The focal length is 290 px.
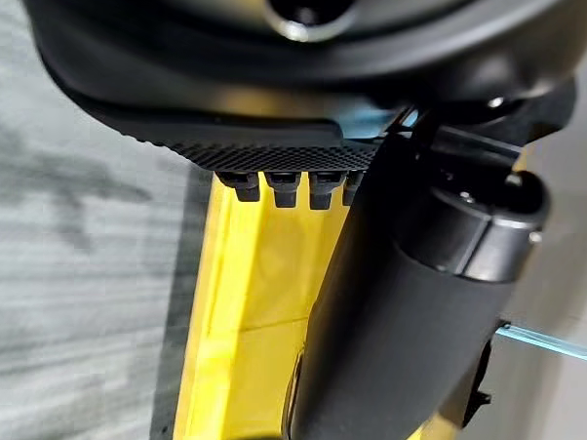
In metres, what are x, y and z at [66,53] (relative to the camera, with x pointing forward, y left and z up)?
(0.053, 0.039, 0.028)

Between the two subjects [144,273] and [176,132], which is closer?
[176,132]

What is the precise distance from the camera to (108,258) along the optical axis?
0.627m

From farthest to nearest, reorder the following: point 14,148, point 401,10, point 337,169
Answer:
point 14,148 > point 337,169 > point 401,10

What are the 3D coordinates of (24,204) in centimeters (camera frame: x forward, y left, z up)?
(51.8, 45.3, 2.6)

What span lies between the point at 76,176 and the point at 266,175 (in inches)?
21.86

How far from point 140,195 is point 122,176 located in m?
0.053

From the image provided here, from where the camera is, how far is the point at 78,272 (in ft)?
1.945

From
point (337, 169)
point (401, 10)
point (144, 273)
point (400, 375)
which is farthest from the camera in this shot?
point (144, 273)

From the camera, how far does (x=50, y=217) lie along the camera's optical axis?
21.49 inches

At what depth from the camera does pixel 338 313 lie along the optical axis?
0.238 feet

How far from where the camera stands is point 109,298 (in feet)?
2.108

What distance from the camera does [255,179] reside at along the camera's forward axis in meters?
0.141

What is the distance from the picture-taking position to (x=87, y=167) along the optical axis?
57.1 centimetres

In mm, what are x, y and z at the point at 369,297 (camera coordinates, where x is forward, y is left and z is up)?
(65, -17, -17)

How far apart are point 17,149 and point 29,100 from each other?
83mm

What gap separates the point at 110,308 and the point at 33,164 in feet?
1.039

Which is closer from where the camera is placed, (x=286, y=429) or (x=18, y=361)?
(x=286, y=429)

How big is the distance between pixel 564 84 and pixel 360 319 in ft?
0.191

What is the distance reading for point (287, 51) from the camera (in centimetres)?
4.9

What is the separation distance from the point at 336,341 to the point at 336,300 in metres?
0.011

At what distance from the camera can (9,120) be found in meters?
0.485

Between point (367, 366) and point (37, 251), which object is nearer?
point (367, 366)
